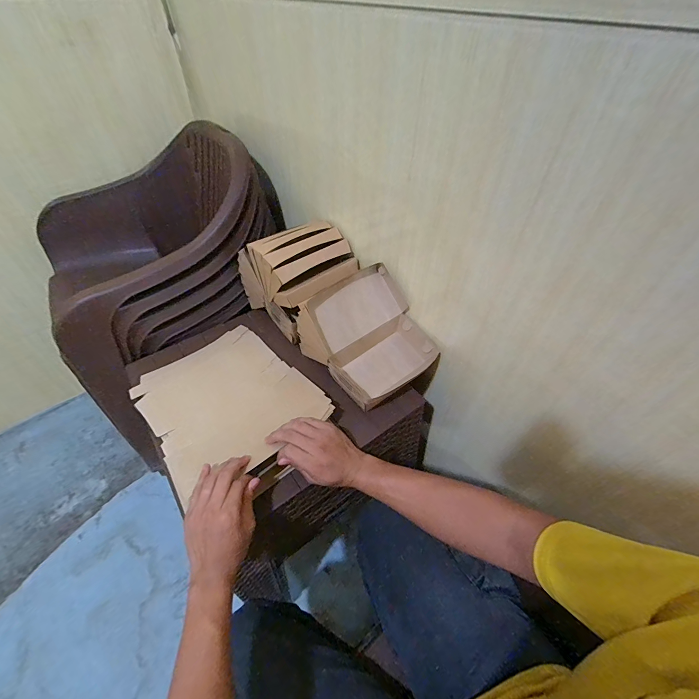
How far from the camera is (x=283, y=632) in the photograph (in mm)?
536

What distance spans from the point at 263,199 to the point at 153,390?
0.51 metres

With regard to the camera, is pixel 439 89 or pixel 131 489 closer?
pixel 439 89

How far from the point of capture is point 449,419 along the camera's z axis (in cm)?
72.5

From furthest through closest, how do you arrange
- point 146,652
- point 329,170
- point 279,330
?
1. point 146,652
2. point 279,330
3. point 329,170

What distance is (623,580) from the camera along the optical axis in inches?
11.07

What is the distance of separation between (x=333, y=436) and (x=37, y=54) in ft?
3.97

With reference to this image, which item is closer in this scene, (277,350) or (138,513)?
(277,350)

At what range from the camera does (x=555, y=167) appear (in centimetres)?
35.9

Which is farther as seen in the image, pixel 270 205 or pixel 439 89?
pixel 270 205

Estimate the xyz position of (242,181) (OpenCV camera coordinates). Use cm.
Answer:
(-23.1, -36.2, 72.5)

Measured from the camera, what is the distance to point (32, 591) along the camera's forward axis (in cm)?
95.1

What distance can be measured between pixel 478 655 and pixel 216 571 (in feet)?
1.30

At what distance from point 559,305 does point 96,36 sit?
4.240ft

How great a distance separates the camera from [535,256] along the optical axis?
41.9cm

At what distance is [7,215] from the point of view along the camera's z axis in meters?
0.96

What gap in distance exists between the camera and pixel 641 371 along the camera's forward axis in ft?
1.27

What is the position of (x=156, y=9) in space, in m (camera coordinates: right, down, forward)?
(-0.507, -0.894, 0.885)

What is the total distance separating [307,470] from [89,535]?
1.00m

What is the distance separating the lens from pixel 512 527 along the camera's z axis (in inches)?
15.64

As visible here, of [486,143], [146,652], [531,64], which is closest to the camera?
[531,64]

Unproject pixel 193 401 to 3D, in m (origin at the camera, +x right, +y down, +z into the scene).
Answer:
(-0.292, 0.098, 0.630)

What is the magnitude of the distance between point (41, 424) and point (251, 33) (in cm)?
144.8
